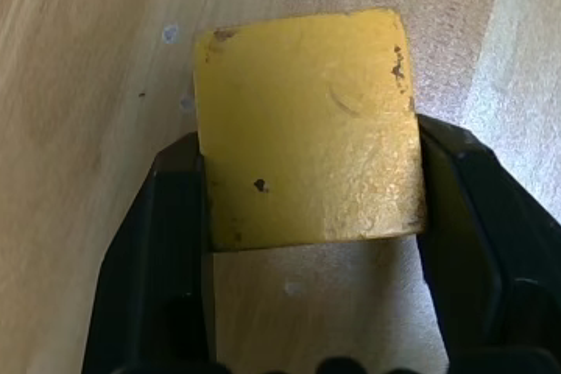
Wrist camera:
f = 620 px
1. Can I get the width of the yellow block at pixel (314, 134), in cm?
3.8 cm
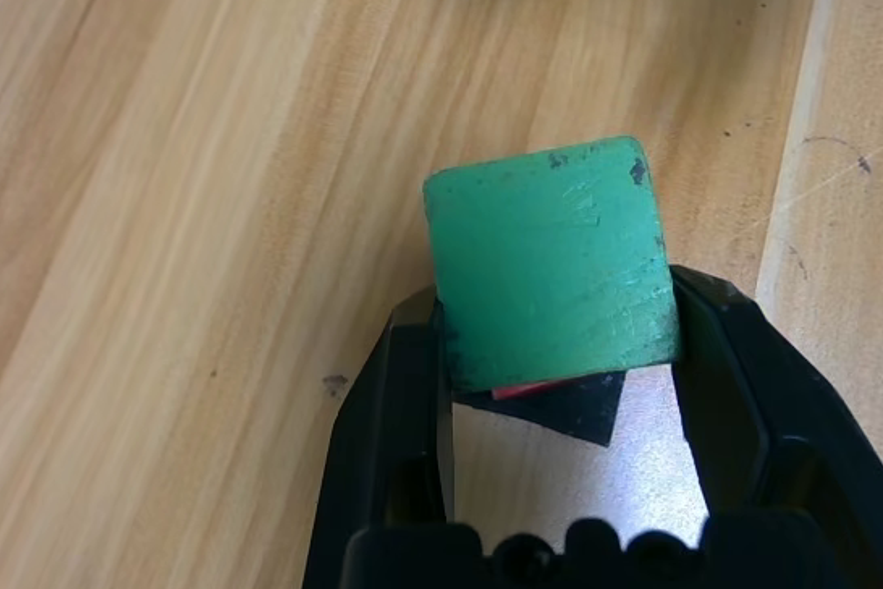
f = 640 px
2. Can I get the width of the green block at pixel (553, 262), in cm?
4.2 cm
